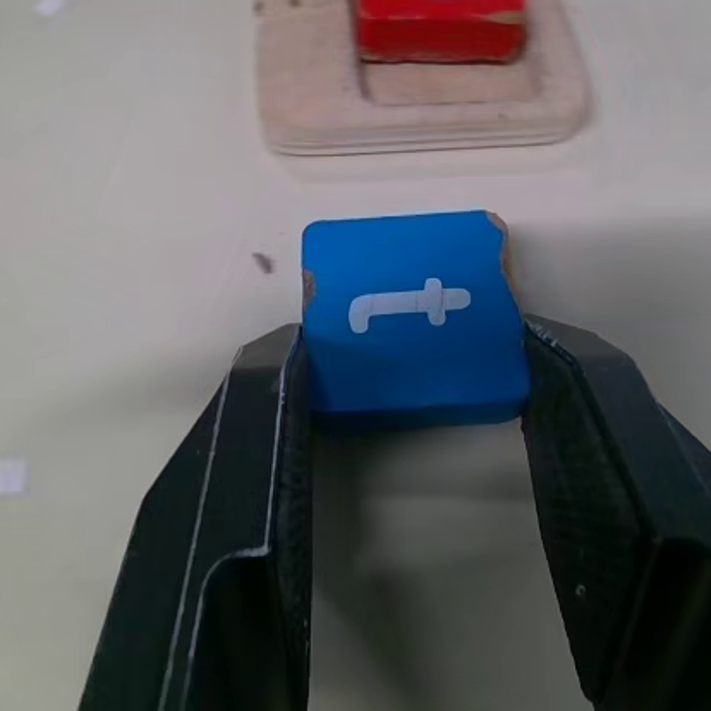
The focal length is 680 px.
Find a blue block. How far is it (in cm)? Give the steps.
Pixel: (413, 316)
Opposite edges: (304, 328), (519, 314)
Apparent span = √((519 − 304)² + (328 − 314)²) = 215 px
Actual span ≈ 3.0 cm
Depth = focal length × actual span ÷ apparent span = 680 × 3.0 ÷ 215 = 9.5 cm
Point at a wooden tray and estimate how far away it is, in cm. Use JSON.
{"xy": [328, 102], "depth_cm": 12.3}
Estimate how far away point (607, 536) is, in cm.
6.6
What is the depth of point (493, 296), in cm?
9.7
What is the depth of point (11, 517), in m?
0.096
